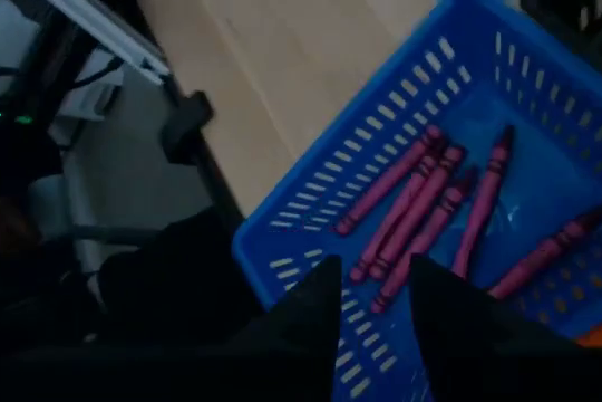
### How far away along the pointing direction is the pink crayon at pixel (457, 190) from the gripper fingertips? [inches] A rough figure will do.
3 inches or so.

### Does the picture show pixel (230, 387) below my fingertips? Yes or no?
Yes.

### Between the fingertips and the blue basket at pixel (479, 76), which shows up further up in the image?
In the image, the blue basket at pixel (479, 76) appears further up.

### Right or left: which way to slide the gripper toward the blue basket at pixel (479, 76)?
Right, I think.

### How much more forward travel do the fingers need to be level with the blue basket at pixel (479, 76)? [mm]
About 83 millimeters, forward only.

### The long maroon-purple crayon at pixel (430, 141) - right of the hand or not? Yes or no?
Yes.

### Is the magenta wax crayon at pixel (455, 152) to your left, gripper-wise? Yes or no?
No.

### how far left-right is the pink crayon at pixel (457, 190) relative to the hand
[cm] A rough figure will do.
Looks like 4 centimeters right.

